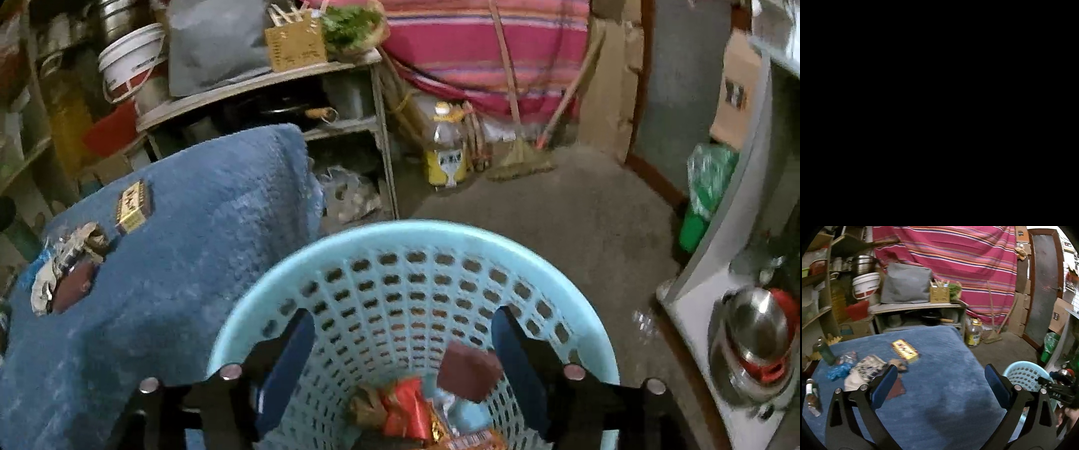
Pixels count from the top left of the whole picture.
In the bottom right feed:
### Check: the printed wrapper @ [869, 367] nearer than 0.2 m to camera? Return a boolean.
False

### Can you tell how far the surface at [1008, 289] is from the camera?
Approx. 1.200 m.

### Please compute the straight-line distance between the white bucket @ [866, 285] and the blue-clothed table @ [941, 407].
Approx. 1.043 m.

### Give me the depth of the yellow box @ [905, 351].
Approx. 0.348 m.

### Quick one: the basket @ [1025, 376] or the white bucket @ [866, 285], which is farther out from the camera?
The white bucket.

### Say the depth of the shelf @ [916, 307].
Approx. 0.750 m.

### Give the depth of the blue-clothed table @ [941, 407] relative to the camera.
Approx. 0.200 m.

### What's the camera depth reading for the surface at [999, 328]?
Approx. 1.427 m.

